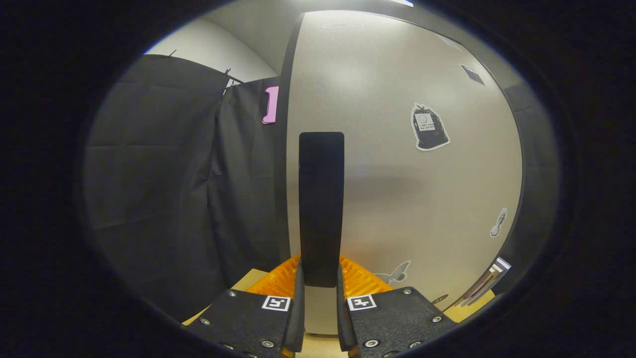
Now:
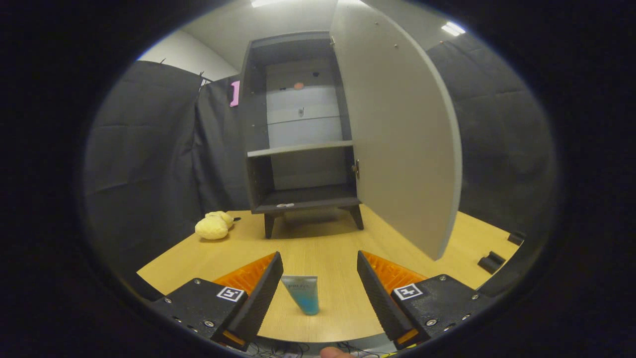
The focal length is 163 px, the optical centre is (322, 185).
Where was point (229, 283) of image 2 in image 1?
on the gripper
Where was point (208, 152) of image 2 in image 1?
[231, 182]
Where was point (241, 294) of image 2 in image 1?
on the gripper
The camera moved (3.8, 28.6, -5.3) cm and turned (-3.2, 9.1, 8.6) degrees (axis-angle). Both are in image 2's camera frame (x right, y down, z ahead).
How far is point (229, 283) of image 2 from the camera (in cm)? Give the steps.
Same point in image 1: it moves with the camera, so can't triangulate
Depth by eye ≈ 7.6 cm
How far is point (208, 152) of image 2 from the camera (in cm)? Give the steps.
Same point in image 1: (231, 182)
Lens distortion: too large to triangulate
Depth by eye ≈ 89.8 cm
